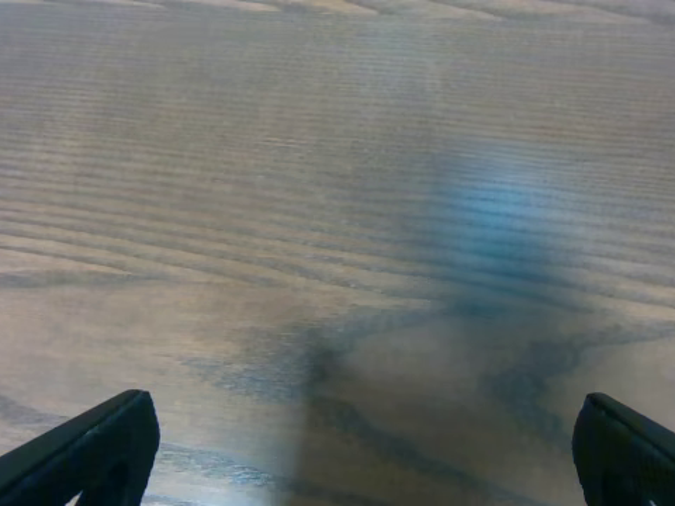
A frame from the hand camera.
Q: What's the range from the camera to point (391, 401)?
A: I'd say 17.6 cm.
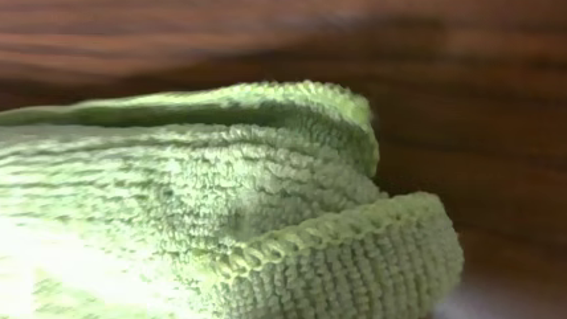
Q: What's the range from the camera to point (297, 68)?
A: I'd say 9.9 cm.
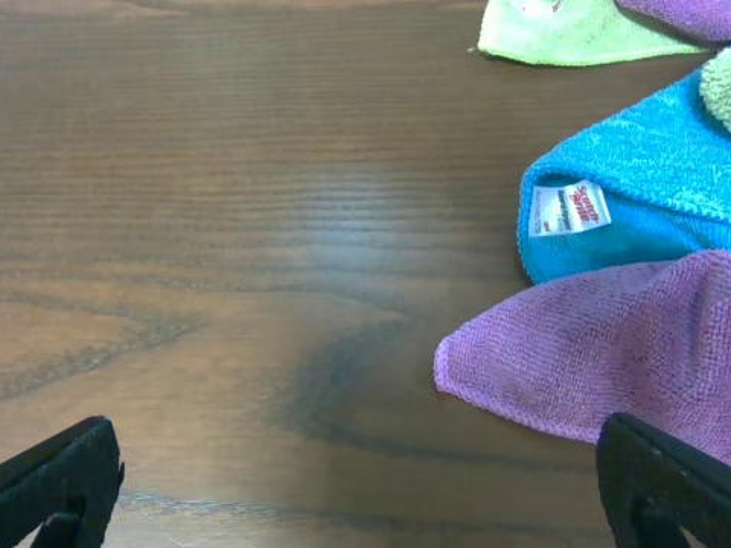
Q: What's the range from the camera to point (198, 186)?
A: I'd say 21.5 cm.
